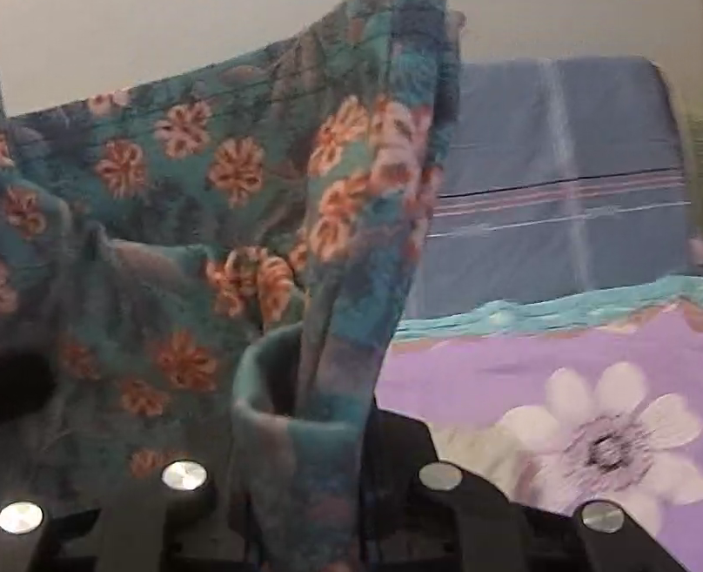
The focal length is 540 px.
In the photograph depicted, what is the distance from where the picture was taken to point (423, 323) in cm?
86.8

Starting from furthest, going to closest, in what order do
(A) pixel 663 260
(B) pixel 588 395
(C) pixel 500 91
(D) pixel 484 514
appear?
(C) pixel 500 91 > (A) pixel 663 260 > (B) pixel 588 395 > (D) pixel 484 514

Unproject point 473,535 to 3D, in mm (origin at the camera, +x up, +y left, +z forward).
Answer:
(-36, -18, 69)

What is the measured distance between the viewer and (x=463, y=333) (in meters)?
0.785

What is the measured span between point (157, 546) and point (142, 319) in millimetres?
89

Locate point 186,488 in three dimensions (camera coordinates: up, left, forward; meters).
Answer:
(-0.032, 0.025, 0.077)

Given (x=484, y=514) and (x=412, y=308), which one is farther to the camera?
(x=412, y=308)

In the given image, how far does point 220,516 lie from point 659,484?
0.510 meters

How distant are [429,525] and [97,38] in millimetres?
1385

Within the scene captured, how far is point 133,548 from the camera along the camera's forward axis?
0.064m

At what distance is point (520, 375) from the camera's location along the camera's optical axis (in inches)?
23.76

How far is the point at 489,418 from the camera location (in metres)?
0.543

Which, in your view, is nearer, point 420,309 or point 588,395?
point 588,395

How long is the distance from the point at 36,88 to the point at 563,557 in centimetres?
149.9

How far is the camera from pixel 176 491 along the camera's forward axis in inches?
3.00

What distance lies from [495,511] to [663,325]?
0.729 meters

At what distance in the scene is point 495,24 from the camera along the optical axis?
1.076 metres

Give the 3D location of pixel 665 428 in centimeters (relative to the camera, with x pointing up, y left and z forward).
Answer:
(-16.2, -34.3, 49.6)

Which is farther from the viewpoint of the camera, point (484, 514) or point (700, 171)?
point (700, 171)

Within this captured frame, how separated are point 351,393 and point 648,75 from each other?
1163mm

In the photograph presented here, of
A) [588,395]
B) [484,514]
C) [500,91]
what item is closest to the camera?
[484,514]

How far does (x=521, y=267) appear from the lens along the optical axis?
35.87 inches

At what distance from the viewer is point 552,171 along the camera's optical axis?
0.944 metres
